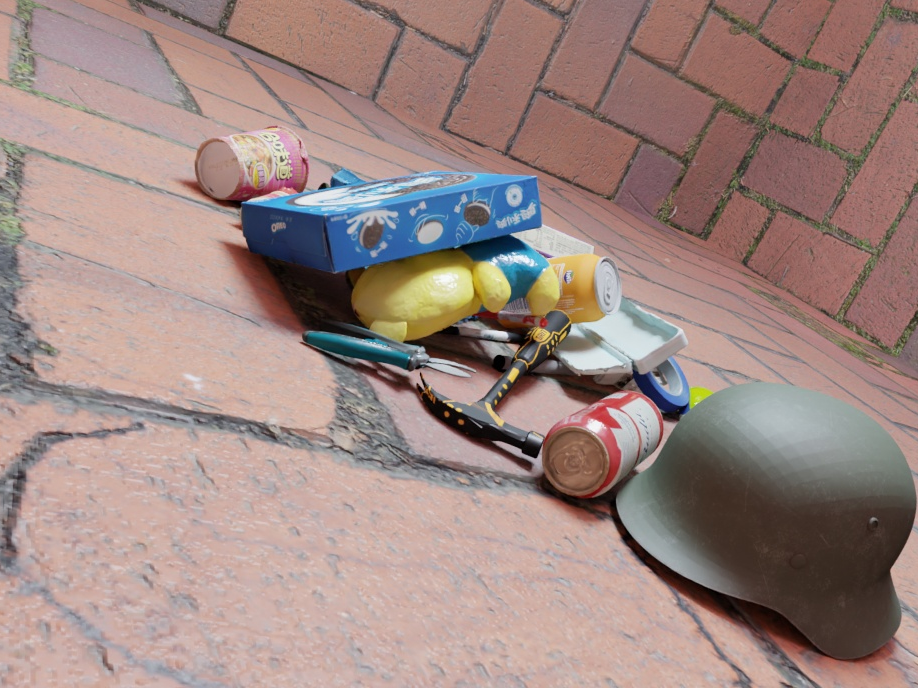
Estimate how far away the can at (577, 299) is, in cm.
107.6
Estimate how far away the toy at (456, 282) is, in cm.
91.0
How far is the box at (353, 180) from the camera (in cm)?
106.3
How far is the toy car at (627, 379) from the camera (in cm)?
109.3
